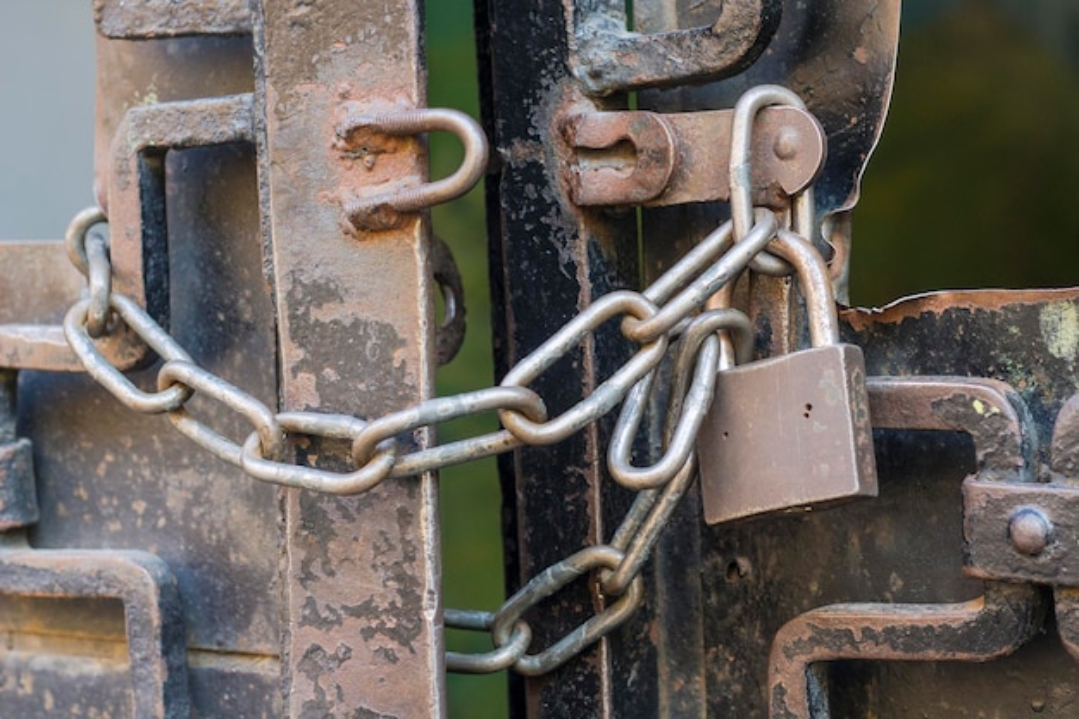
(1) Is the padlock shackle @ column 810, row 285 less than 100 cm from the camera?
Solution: Yes.
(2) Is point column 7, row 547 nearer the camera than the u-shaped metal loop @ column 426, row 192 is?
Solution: No.
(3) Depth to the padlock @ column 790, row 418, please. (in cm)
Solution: ~72 cm.
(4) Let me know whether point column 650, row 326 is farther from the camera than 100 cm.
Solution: No.
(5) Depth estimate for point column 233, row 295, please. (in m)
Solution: ~0.85 m.
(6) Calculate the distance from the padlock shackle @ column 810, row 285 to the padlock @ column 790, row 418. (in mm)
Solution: ~50 mm.
